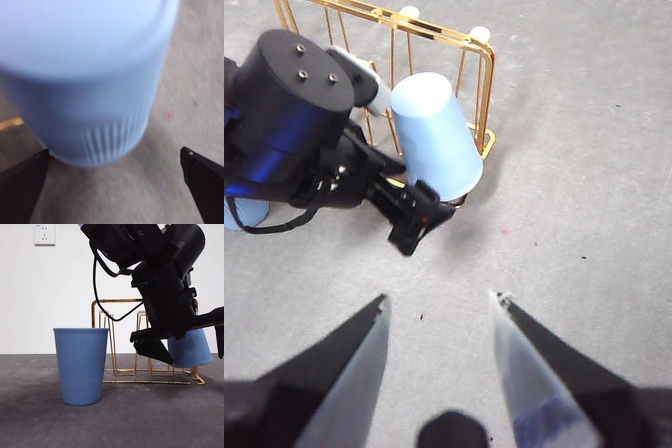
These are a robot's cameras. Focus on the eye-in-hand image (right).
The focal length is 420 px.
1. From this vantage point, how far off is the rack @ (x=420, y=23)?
Close to 37.2 cm.
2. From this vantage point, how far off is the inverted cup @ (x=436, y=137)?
Close to 37.1 cm.
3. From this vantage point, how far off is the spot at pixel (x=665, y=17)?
Close to 67.2 cm.
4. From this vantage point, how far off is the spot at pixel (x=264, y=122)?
Close to 23.5 cm.
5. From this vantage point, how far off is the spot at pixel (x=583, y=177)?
Close to 50.8 cm.
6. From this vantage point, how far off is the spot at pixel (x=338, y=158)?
Close to 29.0 cm.
